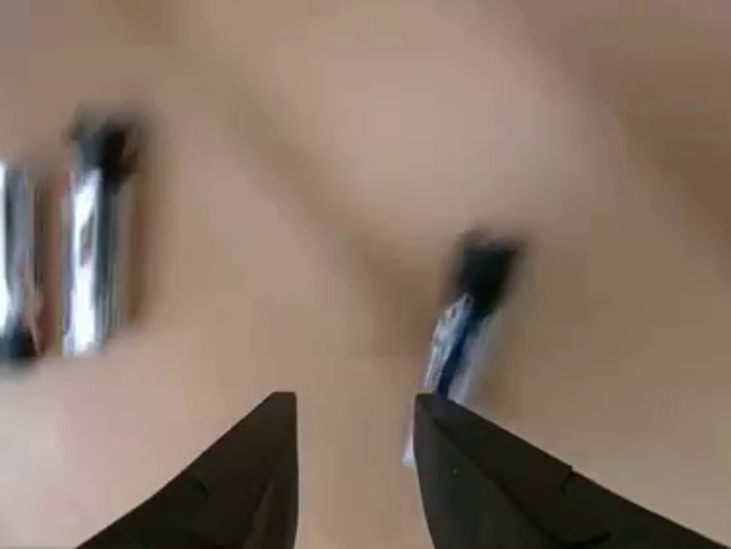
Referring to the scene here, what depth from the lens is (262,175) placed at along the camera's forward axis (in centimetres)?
12.5

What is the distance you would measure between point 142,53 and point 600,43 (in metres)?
0.088

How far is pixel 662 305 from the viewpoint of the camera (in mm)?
104

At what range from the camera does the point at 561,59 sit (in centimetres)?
10.3

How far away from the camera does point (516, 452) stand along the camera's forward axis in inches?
3.13

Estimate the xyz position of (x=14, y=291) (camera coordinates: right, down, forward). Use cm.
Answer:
(-9.0, 0.4, 15.3)

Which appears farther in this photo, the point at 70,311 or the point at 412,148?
the point at 70,311

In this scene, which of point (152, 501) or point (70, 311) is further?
point (70, 311)

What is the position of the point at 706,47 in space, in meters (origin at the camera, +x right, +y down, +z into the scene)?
(0.049, -0.033, 0.097)

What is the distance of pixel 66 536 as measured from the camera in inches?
6.63

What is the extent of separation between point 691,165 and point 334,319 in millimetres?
66

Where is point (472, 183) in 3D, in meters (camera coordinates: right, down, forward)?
(0.018, -0.016, 0.112)

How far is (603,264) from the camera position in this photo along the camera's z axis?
0.349 ft

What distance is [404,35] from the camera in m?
0.111

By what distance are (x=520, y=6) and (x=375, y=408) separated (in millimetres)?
76

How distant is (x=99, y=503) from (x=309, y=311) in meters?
0.087

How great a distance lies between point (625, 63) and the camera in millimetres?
100

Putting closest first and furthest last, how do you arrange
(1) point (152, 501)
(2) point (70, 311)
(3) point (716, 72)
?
(1) point (152, 501) < (3) point (716, 72) < (2) point (70, 311)

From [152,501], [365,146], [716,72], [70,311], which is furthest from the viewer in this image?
[70,311]

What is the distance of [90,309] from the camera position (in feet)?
0.478

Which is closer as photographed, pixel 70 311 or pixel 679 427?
pixel 679 427

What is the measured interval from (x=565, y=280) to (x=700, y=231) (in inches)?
0.83

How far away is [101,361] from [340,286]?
0.226 ft
